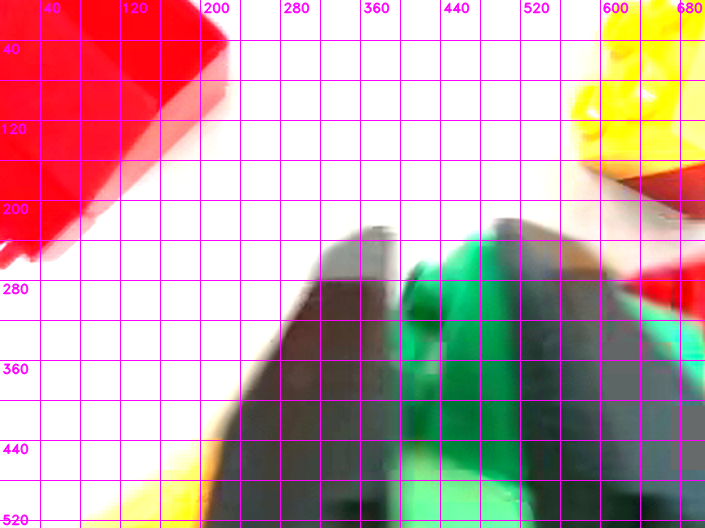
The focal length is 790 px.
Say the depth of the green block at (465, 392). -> approximately 0.094 metres
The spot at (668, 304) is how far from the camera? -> approximately 0.110 metres
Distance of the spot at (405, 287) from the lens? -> approximately 0.108 metres
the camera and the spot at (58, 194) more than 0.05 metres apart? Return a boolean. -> true
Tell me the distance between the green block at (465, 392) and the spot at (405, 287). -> approximately 0.019 metres
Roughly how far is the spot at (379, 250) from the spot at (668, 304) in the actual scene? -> approximately 0.047 metres
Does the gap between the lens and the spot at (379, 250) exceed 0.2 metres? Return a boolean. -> false
